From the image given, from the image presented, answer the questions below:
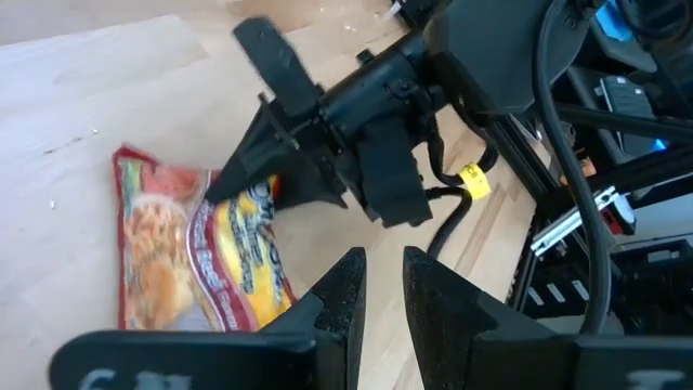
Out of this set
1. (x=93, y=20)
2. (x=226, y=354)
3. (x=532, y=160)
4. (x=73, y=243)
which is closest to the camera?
(x=226, y=354)

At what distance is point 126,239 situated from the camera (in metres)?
0.223

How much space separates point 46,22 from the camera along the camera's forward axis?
0.246 meters

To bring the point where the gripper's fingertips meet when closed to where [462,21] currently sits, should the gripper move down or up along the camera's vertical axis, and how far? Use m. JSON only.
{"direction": "up", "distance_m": 0.096}

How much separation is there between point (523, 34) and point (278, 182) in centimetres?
18.6

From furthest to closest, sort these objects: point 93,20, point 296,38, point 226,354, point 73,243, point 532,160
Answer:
point 532,160 → point 296,38 → point 93,20 → point 73,243 → point 226,354

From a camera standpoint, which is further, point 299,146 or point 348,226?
point 348,226

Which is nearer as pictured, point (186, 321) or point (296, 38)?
point (186, 321)

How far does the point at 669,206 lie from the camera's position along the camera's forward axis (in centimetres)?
237.6

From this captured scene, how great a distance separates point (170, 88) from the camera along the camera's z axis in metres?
0.284

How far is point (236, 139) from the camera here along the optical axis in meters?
0.303

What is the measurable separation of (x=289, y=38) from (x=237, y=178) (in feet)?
0.751

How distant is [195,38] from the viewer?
0.316 m

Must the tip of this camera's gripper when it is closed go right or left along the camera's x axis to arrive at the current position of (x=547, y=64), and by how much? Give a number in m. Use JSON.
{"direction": "right", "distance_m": 0.077}

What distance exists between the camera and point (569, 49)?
0.155 m

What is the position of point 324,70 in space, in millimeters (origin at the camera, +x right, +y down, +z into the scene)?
(-29, -147, 404)

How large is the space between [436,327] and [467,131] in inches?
20.60

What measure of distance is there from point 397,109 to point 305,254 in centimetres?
14.9

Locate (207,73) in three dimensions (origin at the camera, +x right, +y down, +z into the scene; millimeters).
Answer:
(-127, -111, 310)

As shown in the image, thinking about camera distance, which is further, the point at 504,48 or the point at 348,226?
the point at 348,226

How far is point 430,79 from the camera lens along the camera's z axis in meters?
0.217

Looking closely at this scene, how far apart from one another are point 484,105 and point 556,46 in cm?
3.8

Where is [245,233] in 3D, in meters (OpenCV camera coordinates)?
(-0.075, 0.025, 0.252)

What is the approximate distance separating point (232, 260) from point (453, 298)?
0.195 metres

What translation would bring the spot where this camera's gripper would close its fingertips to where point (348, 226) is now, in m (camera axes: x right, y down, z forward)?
(-0.012, 0.009, 0.232)

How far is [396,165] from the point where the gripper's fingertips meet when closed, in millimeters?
96

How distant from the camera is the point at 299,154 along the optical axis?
0.220 metres
